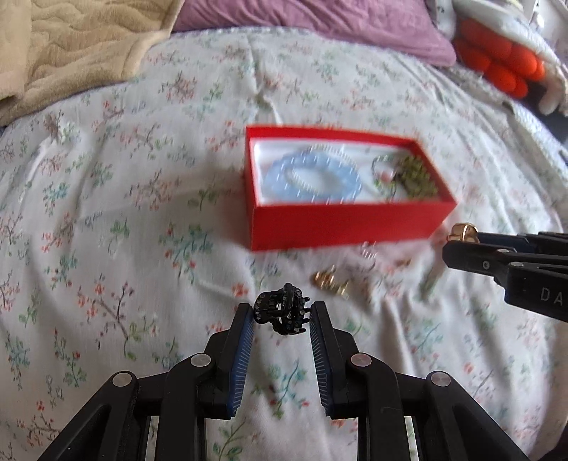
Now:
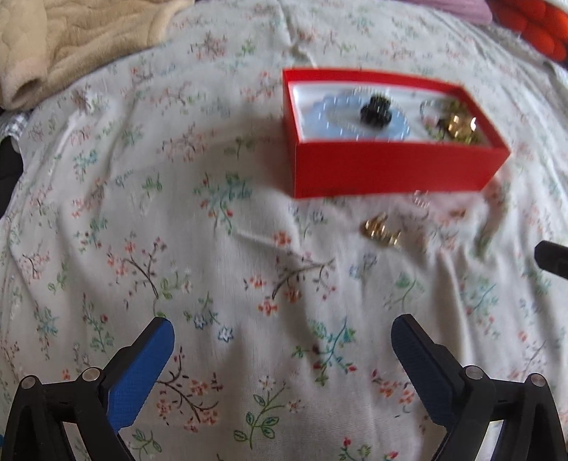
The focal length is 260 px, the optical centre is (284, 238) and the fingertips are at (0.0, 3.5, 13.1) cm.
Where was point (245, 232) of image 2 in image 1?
[206, 283]
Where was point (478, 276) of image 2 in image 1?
[422, 318]
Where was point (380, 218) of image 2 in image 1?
[329, 271]
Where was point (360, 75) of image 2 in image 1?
[318, 132]
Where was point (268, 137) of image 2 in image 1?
[229, 190]
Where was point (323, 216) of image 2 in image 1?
[277, 269]
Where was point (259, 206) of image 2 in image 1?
[219, 259]
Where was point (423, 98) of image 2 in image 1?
[376, 153]
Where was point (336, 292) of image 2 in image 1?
[288, 337]
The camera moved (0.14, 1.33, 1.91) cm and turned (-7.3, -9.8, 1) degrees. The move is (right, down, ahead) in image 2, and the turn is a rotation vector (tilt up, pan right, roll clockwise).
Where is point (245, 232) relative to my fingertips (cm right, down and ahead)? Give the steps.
Match in image 1: (206, 283)
Lens distortion: too large to triangulate
Depth by eye ≈ 17.2 cm
Right of the camera = (x − centre x) × depth / focal length = (245 − 284) × 17.2 / 260 = -2.6 cm
Down from the camera = (y − centre y) × depth / focal length = (232 − 238) × 17.2 / 260 = -0.4 cm
From the fingertips = (right, down, depth) − fingertips = (-2.6, -0.4, 17.2) − (0.0, 3.5, 13.1) = (-2.6, -3.9, 4.1) cm
Between the fingers? no
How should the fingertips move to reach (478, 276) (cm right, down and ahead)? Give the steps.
Match in image 1: (422, 318)
Lens distortion: too large to triangulate
Depth by eye ≈ 15.6 cm
Right of the camera ≈ 14.8 cm
Down from the camera ≈ 2.9 cm
From the fingertips = (right, down, depth) − fingertips = (14.8, 2.9, 15.6) − (0.0, 3.5, 13.1) = (14.8, -0.6, 2.5) cm
Between the fingers? no
